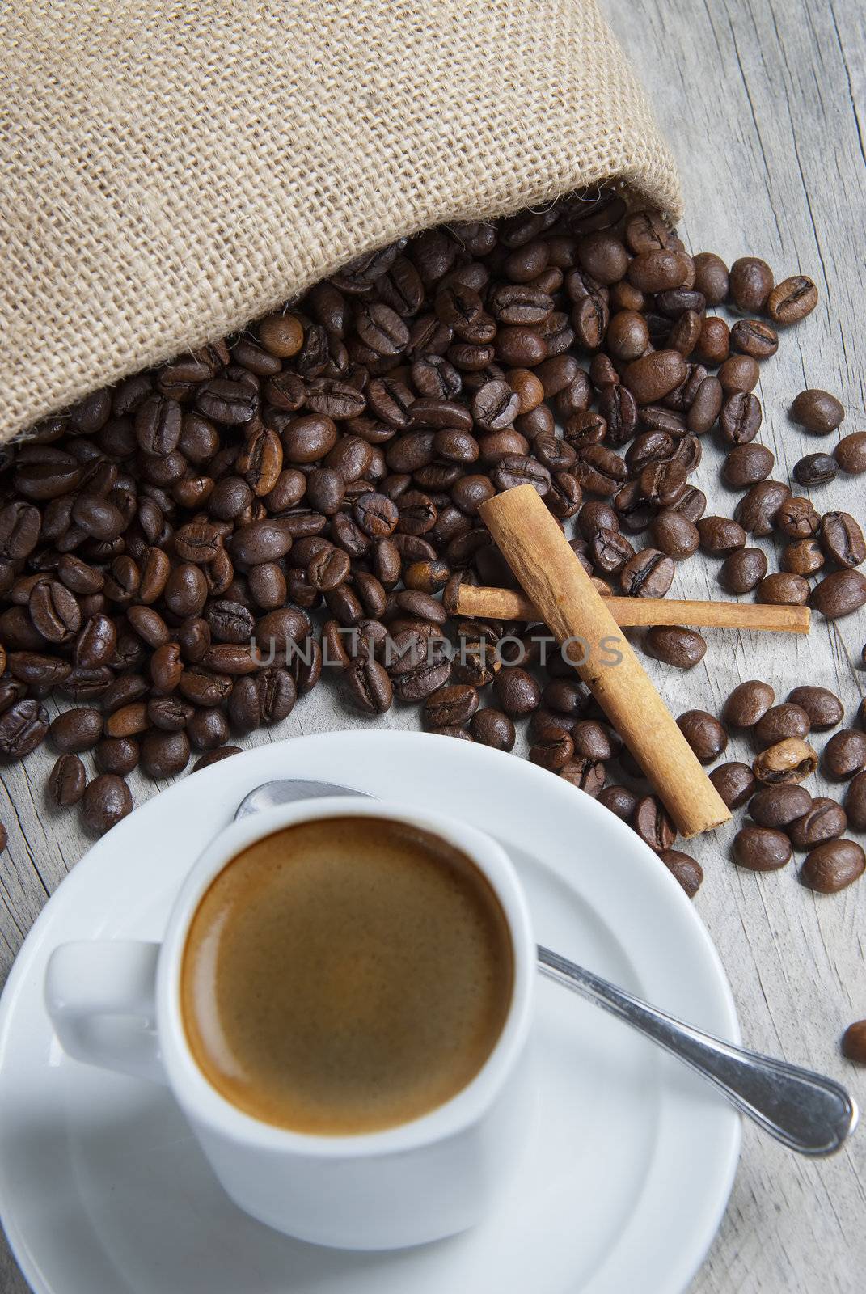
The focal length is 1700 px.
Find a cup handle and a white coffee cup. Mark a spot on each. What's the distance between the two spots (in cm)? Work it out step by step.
Cup handle: pixel (107, 1004), depth ≈ 24.6 cm
White coffee cup: pixel (278, 1158), depth ≈ 24.2 cm
Offset in the image plane ≈ 3.3 cm
Depth offset = 24.6 - 24.2 = 0.4 cm
Straight-line distance = √(offset in the image plane² + depth offset²) = √(3.3² + 0.4²) = 3.3 cm
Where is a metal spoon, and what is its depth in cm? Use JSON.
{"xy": [716, 1059], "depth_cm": 28.5}
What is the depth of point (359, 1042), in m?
0.255
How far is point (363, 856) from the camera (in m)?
0.266
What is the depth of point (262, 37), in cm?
36.6
